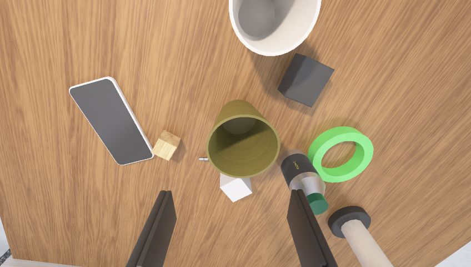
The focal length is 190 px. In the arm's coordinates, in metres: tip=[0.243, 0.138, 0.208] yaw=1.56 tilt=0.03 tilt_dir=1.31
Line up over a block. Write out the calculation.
Block: pixel (304, 79)
Going straight down, the gripper lands at: (226, 91)
Error right in the picture ~ 0.102 m
Error up in the picture ~ 0.026 m
Picture right, in the arm's axes = (cos(yaw), sin(yaw)) = (cos(1.56), sin(1.56)) = (0.011, 1.000)
Picture up, in the arm's axes = (-sin(yaw), cos(yaw)) = (-1.000, 0.011)
Move = error right * picture right + error up * picture up = 0.102 * (0.011, 1.000) + 0.026 * (-1.000, 0.011) = (-0.025, 0.102) m
Target = tip + move = (0.243, 0.138) + (-0.025, 0.102) = (0.218, 0.240) m
Length of the move = sqrt((-0.025)**2 + 0.102**2) = 0.105 m
Lined up to begin with (within 0.02 m)? 0.105 >= 0.02, so no
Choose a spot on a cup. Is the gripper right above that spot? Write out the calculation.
Cup: pixel (242, 141)
Going straight down, the gripper lands at: (226, 91)
Error right in the picture ~ 0.024 m
Error up in the picture ~ -0.075 m
Picture right, in the arm's axes = (cos(yaw), sin(yaw)) = (cos(1.56), sin(1.56)) = (0.011, 1.000)
Picture up, in the arm's axes = (-sin(yaw), cos(yaw)) = (-1.000, 0.011)
Move = error right * picture right + error up * picture up = 0.024 * (0.011, 1.000) + (-0.075) * (-1.000, 0.011) = (0.075, 0.023) m
Target = tip + move = (0.243, 0.138) + (0.075, 0.023) = (0.318, 0.161) m
Length of the move = sqrt(0.075**2 + 0.023**2) = 0.078 m
Lined up (within 0.02 m)? 0.078 >= 0.02, so no
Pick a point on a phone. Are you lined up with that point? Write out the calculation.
Phone: pixel (113, 119)
Going straight down, the gripper lands at: (226, 91)
Error right in the picture ~ -0.178 m
Error up in the picture ~ -0.041 m
Picture right, in the arm's axes = (cos(yaw), sin(yaw)) = (cos(1.56), sin(1.56)) = (0.011, 1.000)
Picture up, in the arm's axes = (-sin(yaw), cos(yaw)) = (-1.000, 0.011)
Move = error right * picture right + error up * picture up = -0.178 * (0.011, 1.000) + (-0.041) * (-1.000, 0.011) = (0.039, -0.178) m
Target = tip + move = (0.243, 0.138) + (0.039, -0.178) = (0.282, -0.040) m
Length of the move = sqrt(0.039**2 + (-0.178)**2) = 0.182 m
Lined up (within 0.02 m)? 0.182 >= 0.02, so no
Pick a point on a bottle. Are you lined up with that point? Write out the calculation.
Bottle: pixel (304, 178)
Going straight down, the gripper lands at: (226, 91)
Error right in the picture ~ 0.111 m
Error up in the picture ~ -0.110 m
Picture right, in the arm's axes = (cos(yaw), sin(yaw)) = (cos(1.56), sin(1.56)) = (0.011, 1.000)
Picture up, in the arm's axes = (-sin(yaw), cos(yaw)) = (-1.000, 0.011)
Move = error right * picture right + error up * picture up = 0.111 * (0.011, 1.000) + (-0.110) * (-1.000, 0.011) = (0.111, 0.110) m
Target = tip + move = (0.243, 0.138) + (0.111, 0.110) = (0.354, 0.248) m
Length of the move = sqrt(0.111**2 + 0.110**2) = 0.156 m
Lined up (within 0.02 m)? 0.156 >= 0.02, so no
